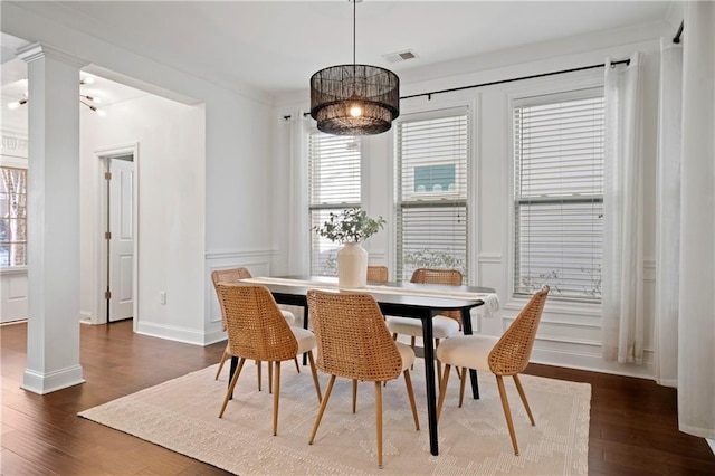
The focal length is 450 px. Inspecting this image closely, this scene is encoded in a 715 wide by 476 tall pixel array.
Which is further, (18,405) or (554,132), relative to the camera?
(554,132)

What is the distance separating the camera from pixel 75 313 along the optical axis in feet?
11.2

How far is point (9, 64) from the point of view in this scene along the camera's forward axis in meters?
3.50

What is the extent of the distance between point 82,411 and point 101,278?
3099 millimetres

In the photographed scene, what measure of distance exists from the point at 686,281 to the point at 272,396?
252 centimetres

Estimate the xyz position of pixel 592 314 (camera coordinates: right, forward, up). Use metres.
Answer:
(1.98, 3.78, -0.64)

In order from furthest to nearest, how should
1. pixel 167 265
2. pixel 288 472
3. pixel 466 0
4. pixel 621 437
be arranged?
1. pixel 167 265
2. pixel 466 0
3. pixel 621 437
4. pixel 288 472

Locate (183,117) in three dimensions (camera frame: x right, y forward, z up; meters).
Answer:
(-1.83, 4.74, 1.27)

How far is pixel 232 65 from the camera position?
4.45 meters

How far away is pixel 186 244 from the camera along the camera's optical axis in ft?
15.5

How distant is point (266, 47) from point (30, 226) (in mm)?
2367

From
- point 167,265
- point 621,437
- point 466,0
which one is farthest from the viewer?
point 167,265

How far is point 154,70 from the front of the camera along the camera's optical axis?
4.08 meters

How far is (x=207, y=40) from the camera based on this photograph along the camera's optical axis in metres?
3.87

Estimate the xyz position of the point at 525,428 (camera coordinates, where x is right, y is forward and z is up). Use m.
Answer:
(0.97, 2.58, -1.10)

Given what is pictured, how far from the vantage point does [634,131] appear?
3445 mm

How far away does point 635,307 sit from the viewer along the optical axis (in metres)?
3.48

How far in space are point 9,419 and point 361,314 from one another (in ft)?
7.58

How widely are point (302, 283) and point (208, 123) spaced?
223cm

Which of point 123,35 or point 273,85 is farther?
point 273,85

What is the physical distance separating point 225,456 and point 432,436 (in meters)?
1.06

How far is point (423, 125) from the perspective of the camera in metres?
4.55

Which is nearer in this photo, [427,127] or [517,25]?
[517,25]
